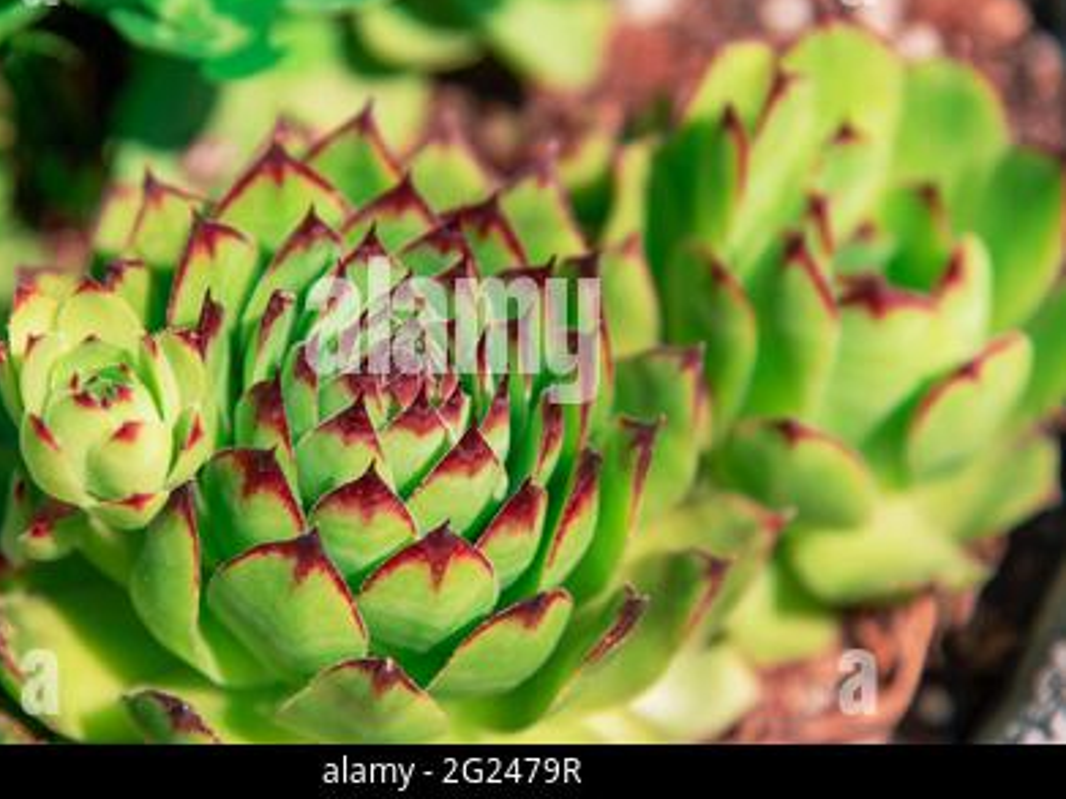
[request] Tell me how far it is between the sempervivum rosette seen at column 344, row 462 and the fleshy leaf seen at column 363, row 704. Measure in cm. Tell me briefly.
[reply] That's roughly 2.6 centimeters.
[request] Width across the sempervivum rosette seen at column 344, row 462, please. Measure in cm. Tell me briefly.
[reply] Maybe 7.7 centimeters.
